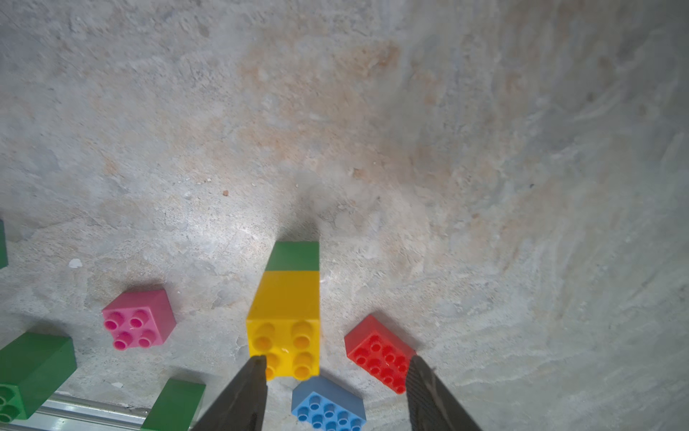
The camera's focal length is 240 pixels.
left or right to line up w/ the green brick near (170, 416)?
left
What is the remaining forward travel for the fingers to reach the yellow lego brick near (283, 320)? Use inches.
0.5 inches
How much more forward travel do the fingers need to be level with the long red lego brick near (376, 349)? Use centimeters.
6.8 centimeters
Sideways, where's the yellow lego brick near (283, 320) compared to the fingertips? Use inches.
left 0.9 inches
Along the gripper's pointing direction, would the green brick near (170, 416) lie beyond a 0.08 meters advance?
no
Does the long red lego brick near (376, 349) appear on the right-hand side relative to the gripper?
yes
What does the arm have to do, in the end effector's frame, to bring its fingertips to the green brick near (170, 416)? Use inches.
left 5.1 inches, then down 4.7 inches, then forward 1.7 inches
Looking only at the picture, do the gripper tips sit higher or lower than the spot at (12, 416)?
higher
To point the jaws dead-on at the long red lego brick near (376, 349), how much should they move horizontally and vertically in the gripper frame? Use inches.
right 1.2 inches, then down 3.0 inches
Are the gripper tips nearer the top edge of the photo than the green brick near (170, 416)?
yes
